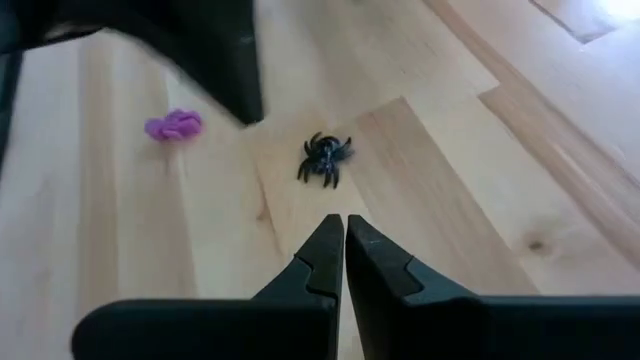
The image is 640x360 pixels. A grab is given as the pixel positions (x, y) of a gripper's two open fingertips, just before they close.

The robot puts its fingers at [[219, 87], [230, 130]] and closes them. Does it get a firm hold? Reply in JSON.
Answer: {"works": false, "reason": "misses"}

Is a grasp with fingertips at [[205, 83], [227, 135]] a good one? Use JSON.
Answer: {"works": false, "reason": "misses"}

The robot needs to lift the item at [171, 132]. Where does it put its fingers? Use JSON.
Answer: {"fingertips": [[174, 107], [178, 152]]}

